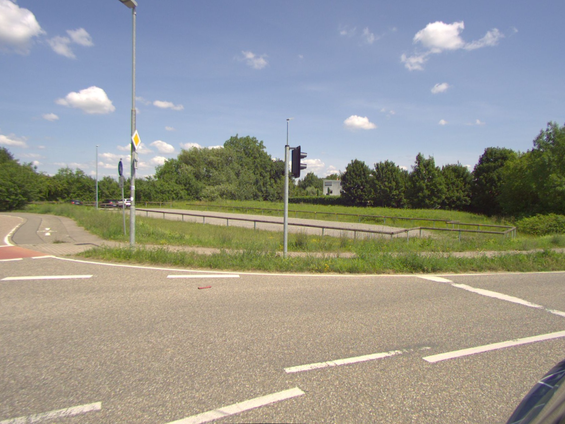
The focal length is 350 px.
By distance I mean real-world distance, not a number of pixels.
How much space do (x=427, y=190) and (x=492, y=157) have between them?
33.8 ft

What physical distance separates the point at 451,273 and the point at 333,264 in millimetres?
2847

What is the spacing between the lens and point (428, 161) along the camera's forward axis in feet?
203

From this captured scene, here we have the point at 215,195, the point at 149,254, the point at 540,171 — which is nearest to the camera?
the point at 149,254

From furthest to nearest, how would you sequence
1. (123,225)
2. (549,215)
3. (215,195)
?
1. (215,195)
2. (549,215)
3. (123,225)

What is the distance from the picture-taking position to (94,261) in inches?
329

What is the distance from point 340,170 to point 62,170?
54623 mm

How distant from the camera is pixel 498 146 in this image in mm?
55566

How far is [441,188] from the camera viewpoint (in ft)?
199

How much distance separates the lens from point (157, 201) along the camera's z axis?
67771 millimetres

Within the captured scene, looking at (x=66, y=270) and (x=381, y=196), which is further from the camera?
(x=381, y=196)

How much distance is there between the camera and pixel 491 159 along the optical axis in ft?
185

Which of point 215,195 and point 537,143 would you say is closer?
point 537,143

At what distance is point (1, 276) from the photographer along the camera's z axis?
6.60 m

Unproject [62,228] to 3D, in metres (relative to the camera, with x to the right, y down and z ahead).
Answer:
(-10.47, 0.77, 16.23)

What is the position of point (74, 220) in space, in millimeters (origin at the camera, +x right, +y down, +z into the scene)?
(-12340, 501, 20306)

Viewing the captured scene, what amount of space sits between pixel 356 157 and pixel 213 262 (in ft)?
245

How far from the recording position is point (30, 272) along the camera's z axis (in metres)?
6.99

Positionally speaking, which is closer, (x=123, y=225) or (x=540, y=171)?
(x=123, y=225)

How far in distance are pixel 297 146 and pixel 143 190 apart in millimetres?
63481

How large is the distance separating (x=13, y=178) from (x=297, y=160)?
31705 mm

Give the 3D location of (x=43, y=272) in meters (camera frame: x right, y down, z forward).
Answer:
(-4.97, 1.20, 7.07)

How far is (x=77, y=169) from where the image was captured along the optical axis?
2234 inches
